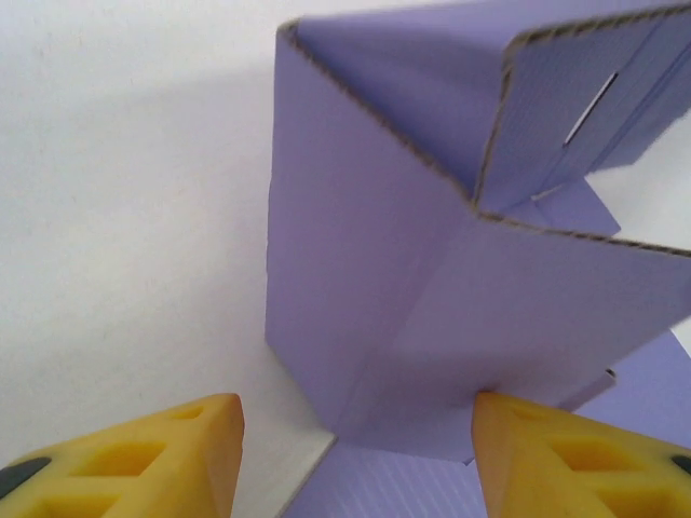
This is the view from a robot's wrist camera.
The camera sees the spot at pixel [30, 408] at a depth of 11.3 centimetres.
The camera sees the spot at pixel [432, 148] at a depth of 6.0 centimetres.
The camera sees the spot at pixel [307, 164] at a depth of 7.5 centimetres.
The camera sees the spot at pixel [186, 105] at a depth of 16.8 centimetres.
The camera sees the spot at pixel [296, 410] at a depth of 13.7 centimetres.
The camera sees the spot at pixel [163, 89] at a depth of 16.8 centimetres.
